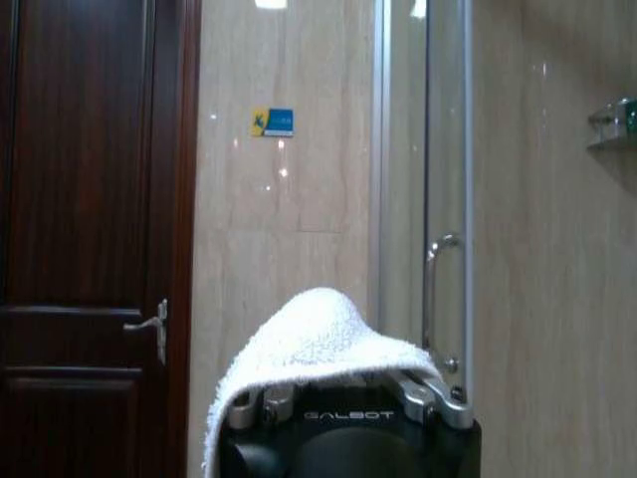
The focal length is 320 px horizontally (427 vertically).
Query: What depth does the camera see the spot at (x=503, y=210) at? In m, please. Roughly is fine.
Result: 0.96 meters.
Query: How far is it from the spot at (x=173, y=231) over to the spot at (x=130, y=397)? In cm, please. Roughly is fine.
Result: 44 centimeters.
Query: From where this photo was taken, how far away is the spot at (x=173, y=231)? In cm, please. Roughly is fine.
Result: 94 centimeters.
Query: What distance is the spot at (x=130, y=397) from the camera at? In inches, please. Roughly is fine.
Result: 40 inches.
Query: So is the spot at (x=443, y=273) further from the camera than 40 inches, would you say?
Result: No.
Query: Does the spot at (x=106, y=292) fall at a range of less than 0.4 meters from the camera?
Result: No.
